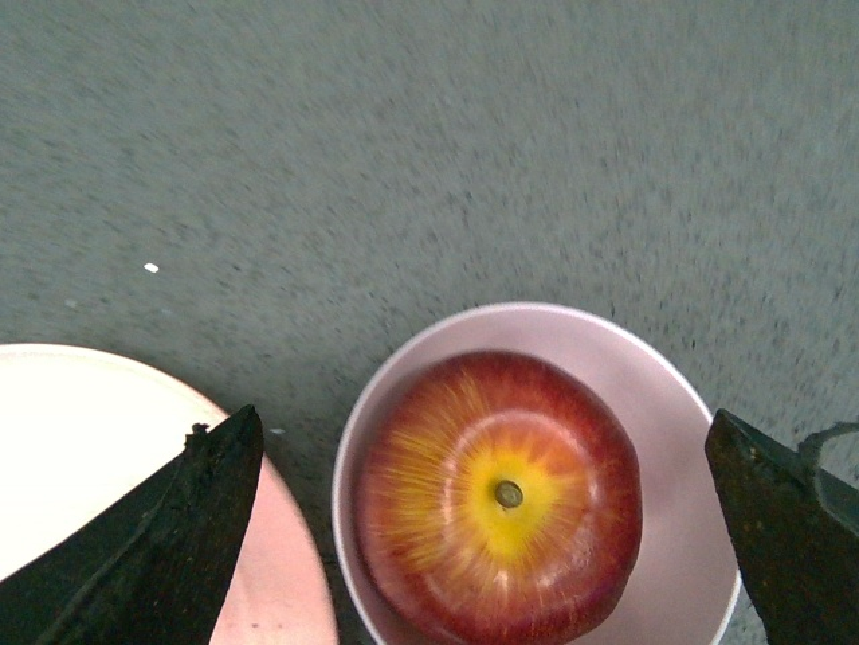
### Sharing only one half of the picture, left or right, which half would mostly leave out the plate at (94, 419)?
right

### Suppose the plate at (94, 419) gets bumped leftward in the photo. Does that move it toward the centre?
no

